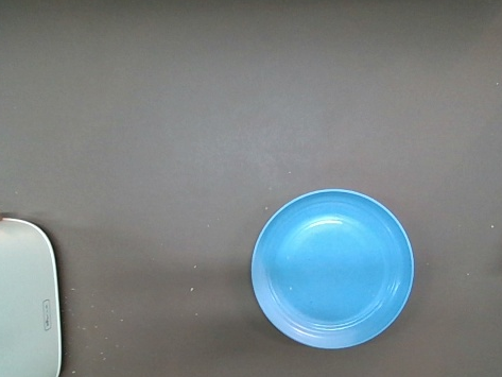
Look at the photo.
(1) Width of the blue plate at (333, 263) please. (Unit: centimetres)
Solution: Roughly 19.8 cm
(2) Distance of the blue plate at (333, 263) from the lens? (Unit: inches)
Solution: Roughly 20.5 in
